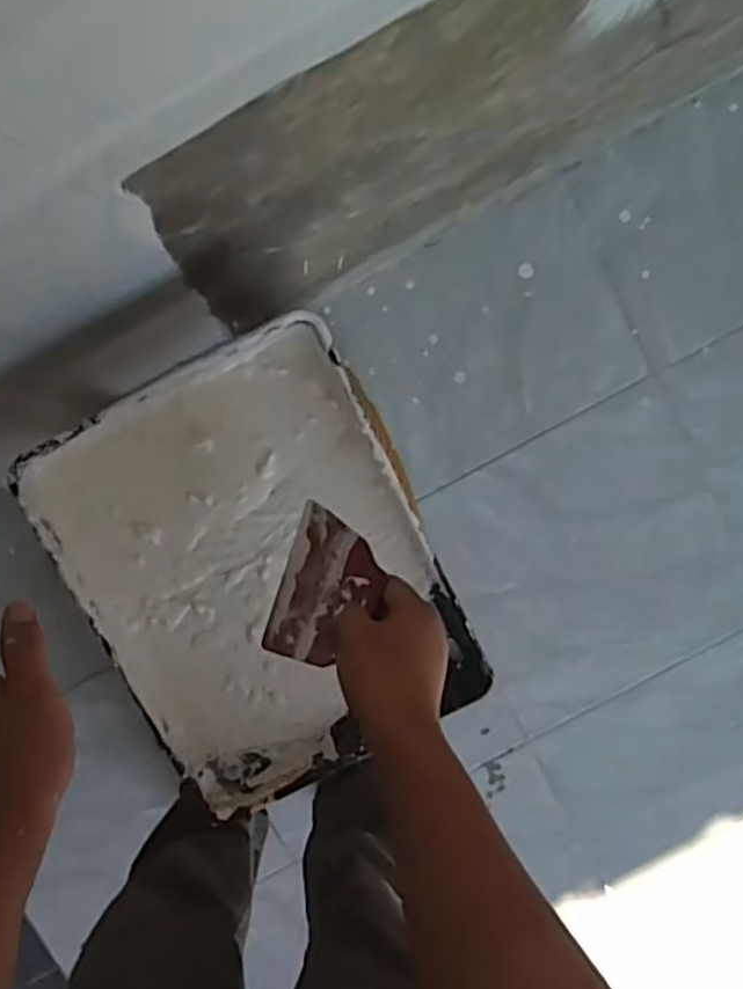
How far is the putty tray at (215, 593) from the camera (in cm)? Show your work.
Edge pixels: (155, 379), (346, 765)
Actual span ≈ 36.6 cm
Span in the image = √((346 - 155)² + (765 - 379)²) = 431 px
Focal length ≈ 800 px
Distance = focal length × actual span / span in the image = 800 × 36.6 / 431 = 67.9 cm
